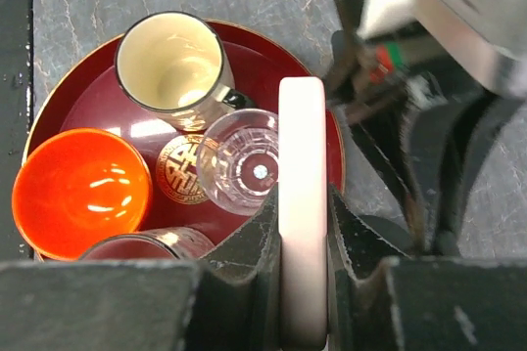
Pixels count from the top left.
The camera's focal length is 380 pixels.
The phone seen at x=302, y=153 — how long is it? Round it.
7 cm
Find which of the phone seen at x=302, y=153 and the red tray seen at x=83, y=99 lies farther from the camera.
the red tray
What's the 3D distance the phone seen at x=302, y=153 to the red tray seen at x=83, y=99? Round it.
38 cm
